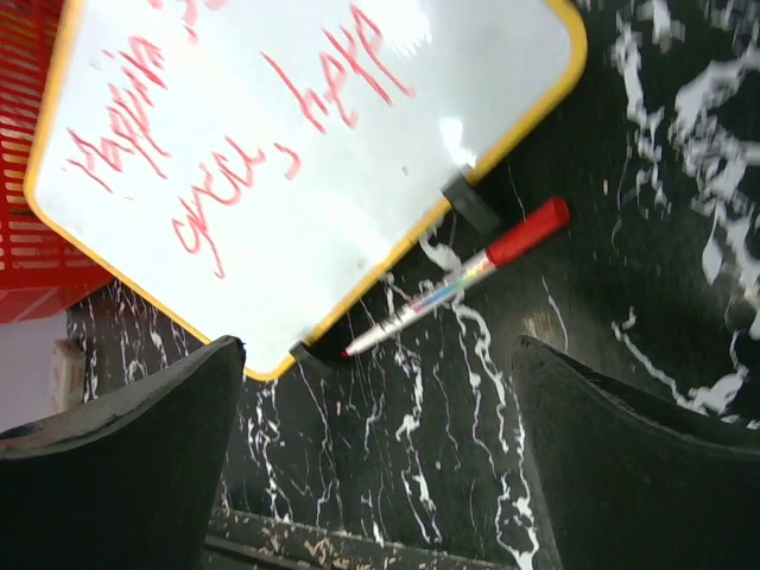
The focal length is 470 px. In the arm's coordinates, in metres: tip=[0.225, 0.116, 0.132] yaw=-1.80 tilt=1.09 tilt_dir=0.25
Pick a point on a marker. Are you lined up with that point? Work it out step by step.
Marker: pixel (552, 216)
Spot straight below the gripper: (533, 332)
Offset right in the image ~ 0.018 m
Offset up in the image ~ 0.055 m
Image right, in the arm's axes = (cos(yaw), sin(yaw)) = (cos(-1.80), sin(-1.80)) = (-0.227, -0.974)
Image up, in the arm's axes = (-sin(yaw), cos(yaw)) = (0.974, -0.227)
Move = offset right * image right + offset up * image up = 0.018 * (-0.227, -0.974) + 0.055 * (0.974, -0.227) = (0.049, -0.030) m
Goal = tip + move = (0.225, 0.116) + (0.049, -0.030) = (0.274, 0.086) m
Length of the move = sqrt(0.049**2 + (-0.030)**2) = 0.057 m
Lined up (within 0.02 m)? 0.057 >= 0.02, so no
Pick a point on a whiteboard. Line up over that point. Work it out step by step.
Whiteboard: pixel (246, 157)
Spot straight below the gripper: (533, 332)
Offset right in the image ~ -0.120 m
Offset up in the image ~ 0.095 m
Image right, in the arm's axes = (cos(yaw), sin(yaw)) = (cos(-1.80), sin(-1.80)) = (-0.227, -0.974)
Image up, in the arm's axes = (-sin(yaw), cos(yaw)) = (0.974, -0.227)
Move = offset right * image right + offset up * image up = -0.120 * (-0.227, -0.974) + 0.095 * (0.974, -0.227) = (0.120, 0.095) m
Goal = tip + move = (0.225, 0.116) + (0.120, 0.095) = (0.345, 0.211) m
Length of the move = sqrt(0.120**2 + 0.095**2) = 0.153 m
Lined up before the move (within 0.02 m)? 0.153 >= 0.02, so no
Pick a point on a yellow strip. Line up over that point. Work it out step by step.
Yellow strip: pixel (51, 101)
Spot straight below the gripper: (533, 332)
Offset right in the image ~ -0.207 m
Offset up in the image ~ 0.130 m
Image right, in the arm's axes = (cos(yaw), sin(yaw)) = (cos(-1.80), sin(-1.80)) = (-0.227, -0.974)
Image up, in the arm's axes = (-sin(yaw), cos(yaw)) = (0.974, -0.227)
Move = offset right * image right + offset up * image up = -0.207 * (-0.227, -0.974) + 0.130 * (0.974, -0.227) = (0.174, 0.172) m
Goal = tip + move = (0.225, 0.116) + (0.174, 0.172) = (0.399, 0.288) m
Length of the move = sqrt(0.174**2 + 0.172**2) = 0.245 m
Lined up before the move (within 0.02 m)? 0.245 >= 0.02, so no
